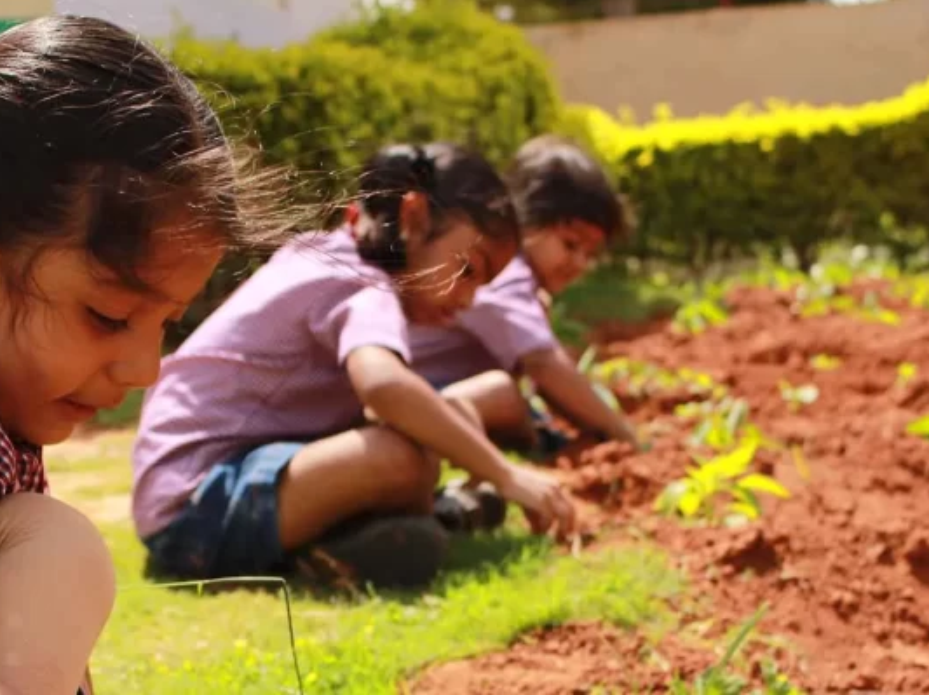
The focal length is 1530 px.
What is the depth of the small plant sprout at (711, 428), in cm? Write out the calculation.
Edge pixels: (674, 414), (749, 414)
Physical size ≈ 24.6 cm
Size in pixels = 749 - 674 = 75 px
Distance = focal length * physical size / size in pixels = 1530 * 24.6 / 75 = 501.8 cm
